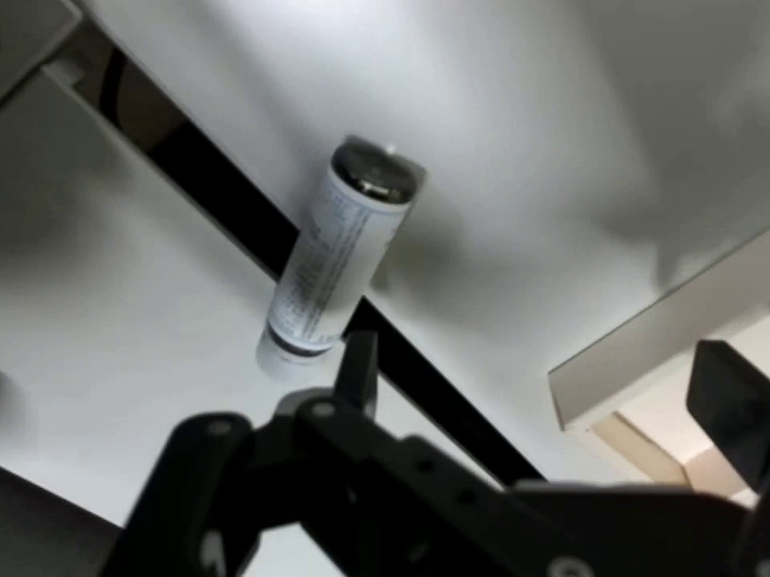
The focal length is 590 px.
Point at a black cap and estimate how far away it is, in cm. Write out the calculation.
Pixel: (374, 173)
Endpoints: (336, 150), (414, 195)
Span in pixels = sqrt((414 - 336)**2 + (195 - 150)**2) = 90 px
True span ~ 2.4 cm
Distance = focal length * true span / span in pixels = 590 * 2.4 / 90 = 15.7 cm
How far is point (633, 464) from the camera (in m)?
0.213
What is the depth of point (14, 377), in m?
0.211
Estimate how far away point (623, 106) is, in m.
0.159
